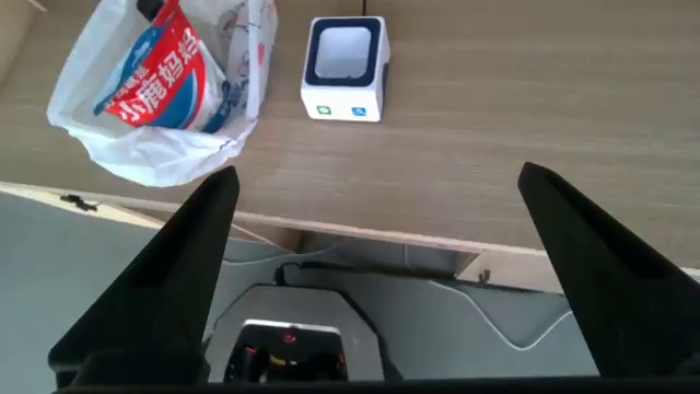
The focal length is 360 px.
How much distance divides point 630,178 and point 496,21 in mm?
254

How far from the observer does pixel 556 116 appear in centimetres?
41.3

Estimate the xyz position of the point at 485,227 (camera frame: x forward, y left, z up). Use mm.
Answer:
(386, -149, -35)

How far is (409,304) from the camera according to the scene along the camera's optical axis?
1.095 metres

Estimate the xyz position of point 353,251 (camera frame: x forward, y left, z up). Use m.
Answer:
(1.100, -0.020, -0.173)

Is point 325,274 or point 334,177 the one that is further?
point 325,274

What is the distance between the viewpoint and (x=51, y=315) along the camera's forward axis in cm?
125.7

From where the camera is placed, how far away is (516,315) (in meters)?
1.036

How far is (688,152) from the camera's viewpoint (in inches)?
14.84

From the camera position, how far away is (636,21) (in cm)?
43.6

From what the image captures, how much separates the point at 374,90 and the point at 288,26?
0.702 ft

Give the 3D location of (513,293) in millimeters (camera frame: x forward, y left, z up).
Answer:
(1058, -495, -295)

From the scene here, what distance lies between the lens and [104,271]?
1270 millimetres

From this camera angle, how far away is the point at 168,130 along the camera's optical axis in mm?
414

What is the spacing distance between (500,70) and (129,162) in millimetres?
463

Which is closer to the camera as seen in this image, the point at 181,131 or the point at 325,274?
the point at 181,131

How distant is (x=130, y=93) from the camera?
39.4 cm

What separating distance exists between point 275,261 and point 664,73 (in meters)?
0.993

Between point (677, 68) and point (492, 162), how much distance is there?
9.42 inches

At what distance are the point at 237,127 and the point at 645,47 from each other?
0.504 metres

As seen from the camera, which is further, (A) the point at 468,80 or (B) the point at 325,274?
(B) the point at 325,274
